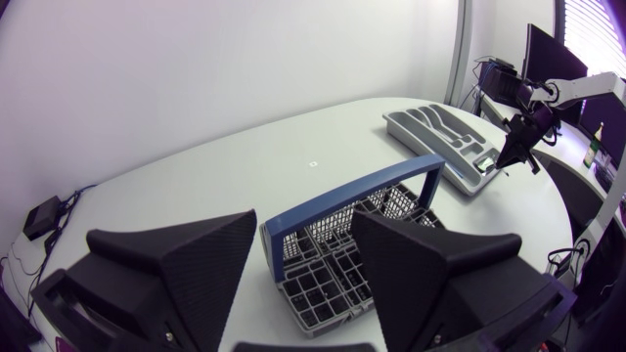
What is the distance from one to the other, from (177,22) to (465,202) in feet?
2.795

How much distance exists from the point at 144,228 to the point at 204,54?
0.480m

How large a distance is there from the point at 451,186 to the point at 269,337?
1.662 feet

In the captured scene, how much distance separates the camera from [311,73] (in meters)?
0.727

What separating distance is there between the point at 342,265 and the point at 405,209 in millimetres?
124

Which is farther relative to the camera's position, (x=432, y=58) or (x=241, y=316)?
(x=432, y=58)

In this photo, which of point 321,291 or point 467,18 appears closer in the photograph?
point 321,291

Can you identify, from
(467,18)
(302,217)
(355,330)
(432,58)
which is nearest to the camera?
(302,217)

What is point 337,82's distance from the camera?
0.799 metres

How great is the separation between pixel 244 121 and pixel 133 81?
0.385 m

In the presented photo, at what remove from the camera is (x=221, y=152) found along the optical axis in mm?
616

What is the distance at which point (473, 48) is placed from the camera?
3.796 feet

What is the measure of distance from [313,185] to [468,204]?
375 millimetres

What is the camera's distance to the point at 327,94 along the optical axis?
80.4 centimetres

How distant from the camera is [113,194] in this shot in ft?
1.572

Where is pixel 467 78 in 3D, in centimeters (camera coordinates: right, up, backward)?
(107.3, 53.2, -109.7)

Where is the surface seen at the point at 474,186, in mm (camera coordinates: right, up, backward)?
(437, -68, -441)

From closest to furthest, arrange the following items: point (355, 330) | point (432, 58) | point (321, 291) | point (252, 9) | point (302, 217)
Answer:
point (302, 217)
point (321, 291)
point (355, 330)
point (252, 9)
point (432, 58)

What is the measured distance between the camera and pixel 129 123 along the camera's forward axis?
50.7cm

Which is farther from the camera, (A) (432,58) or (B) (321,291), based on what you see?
(A) (432,58)

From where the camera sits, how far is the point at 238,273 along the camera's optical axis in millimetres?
80

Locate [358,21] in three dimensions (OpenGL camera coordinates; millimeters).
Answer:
(201, 508, -682)

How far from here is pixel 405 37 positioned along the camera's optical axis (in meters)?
0.819
